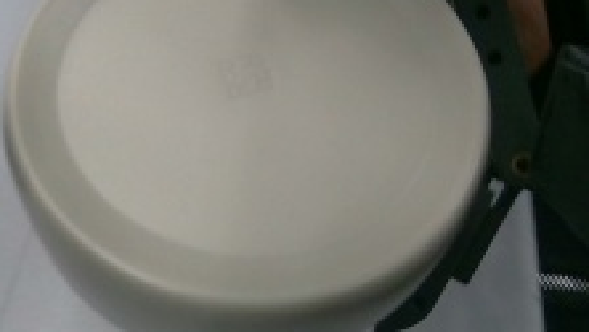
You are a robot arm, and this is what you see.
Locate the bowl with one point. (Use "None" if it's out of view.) 250,118
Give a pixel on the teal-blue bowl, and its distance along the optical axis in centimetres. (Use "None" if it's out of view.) None
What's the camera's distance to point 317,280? 7.5cm
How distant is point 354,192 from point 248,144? 1.6cm
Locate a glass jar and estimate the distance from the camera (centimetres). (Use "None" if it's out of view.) None
